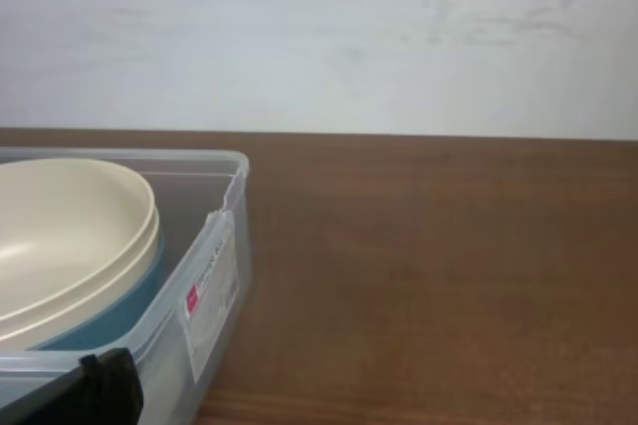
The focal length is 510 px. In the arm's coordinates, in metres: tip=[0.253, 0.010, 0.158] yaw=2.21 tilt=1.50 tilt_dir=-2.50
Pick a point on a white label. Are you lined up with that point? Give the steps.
White label: at (207, 285)
Where the gripper would land if lowered vertically: below the picture
Error right in the picture ≈ -0.098 m
Error up in the picture ≈ 0.149 m
Picture right, in the arm's axes = (cos(yaw), sin(yaw)) = (cos(2.21), sin(2.21)) = (-0.597, 0.803)
Picture up, in the arm's axes = (-sin(yaw), cos(yaw)) = (-0.803, -0.597)
Move = error right * picture right + error up * picture up = -0.098 * (-0.597, 0.803) + 0.149 * (-0.803, -0.597) = (-0.061, -0.168) m
Target = tip + move = (0.253, 0.010) + (-0.061, -0.168) = (0.192, -0.158) m
Length of the move = sqrt((-0.061)^2 + (-0.168)^2) = 0.179 m
Lined up (within 0.02 m)? 0.179 >= 0.02, so no
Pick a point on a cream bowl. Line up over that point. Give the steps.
Cream bowl: at (14, 247)
Where the gripper would land if lowered vertically: below the picture
Error right in the picture ≈ -0.255 m
Error up in the picture ≈ 0.215 m
Picture right, in the arm's axes = (cos(yaw), sin(yaw)) = (cos(2.21), sin(2.21)) = (-0.597, 0.803)
Picture up, in the arm's axes = (-sin(yaw), cos(yaw)) = (-0.803, -0.597)
Move = error right * picture right + error up * picture up = -0.255 * (-0.597, 0.803) + 0.215 * (-0.803, -0.597) = (-0.020, -0.333) m
Target = tip + move = (0.253, 0.010) + (-0.020, -0.333) = (0.233, -0.323) m
Length of the move = sqrt((-0.020)^2 + (-0.333)^2) = 0.334 m
Lined up already (within 0.02 m)? 0.334 >= 0.02, so no
